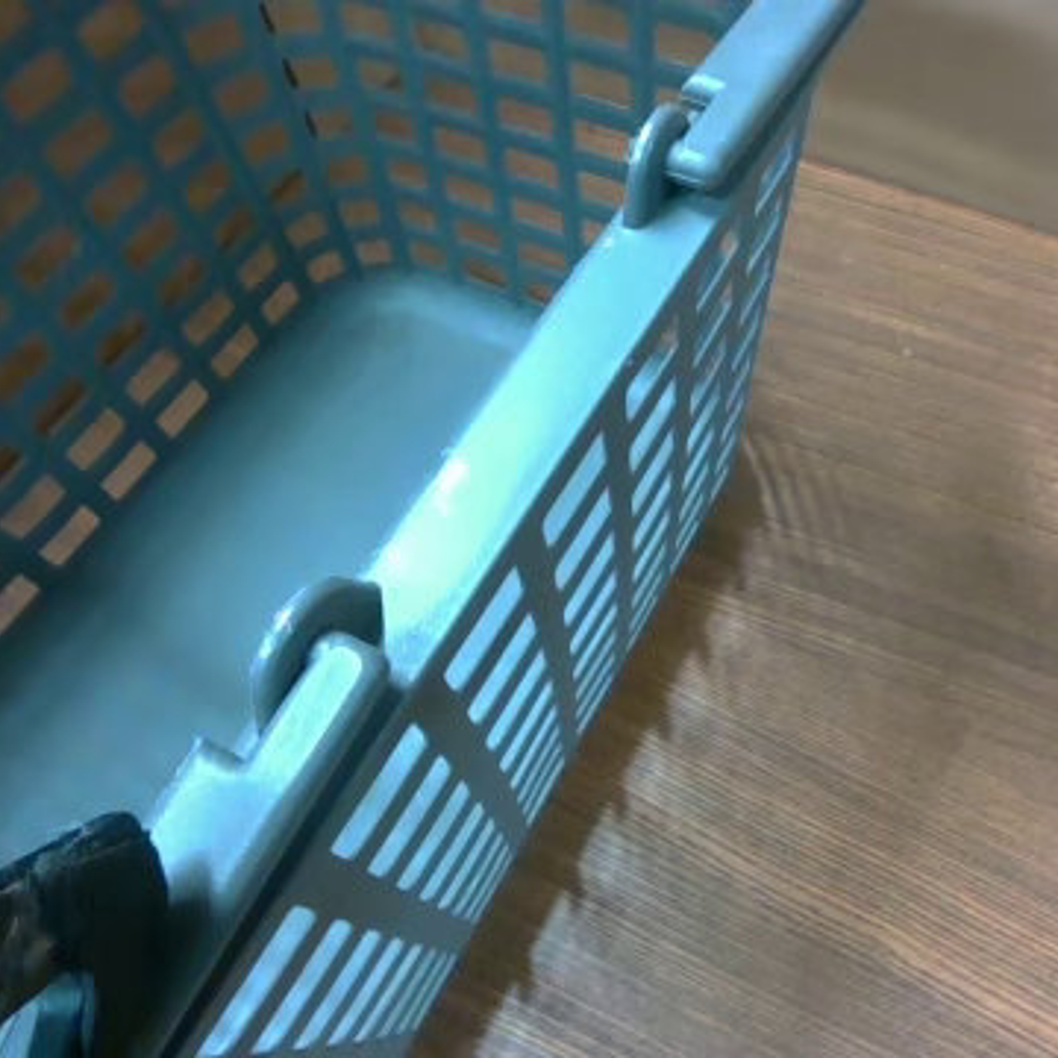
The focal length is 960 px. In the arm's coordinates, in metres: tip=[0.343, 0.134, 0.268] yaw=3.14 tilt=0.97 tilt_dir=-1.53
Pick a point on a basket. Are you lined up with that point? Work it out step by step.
Basket: at (236, 380)
Where the gripper would land if it went straight down: (707, 1009)
Error right in the image ≈ -0.222 m
Error up in the image ≈ 0.270 m
Image right, in the arm's axes = (cos(yaw), sin(yaw)) = (cos(3.14), sin(3.14)) = (-1.000, 0.002)
Image up, in the arm's axes = (-sin(yaw), cos(yaw)) = (-0.002, -1.000)
Move = error right × image right + error up × image up = -0.222 × (-1.000, 0.002) + 0.270 × (-0.002, -1.000) = (0.221, -0.270) m
Target = tip + move = (0.343, 0.134) + (0.221, -0.270) = (0.564, -0.136) m
Distance to move = √(0.221² + (-0.270)²) = 0.349 m
Lined up (within 0.02 m)? 0.349 ≥ 0.02, so no
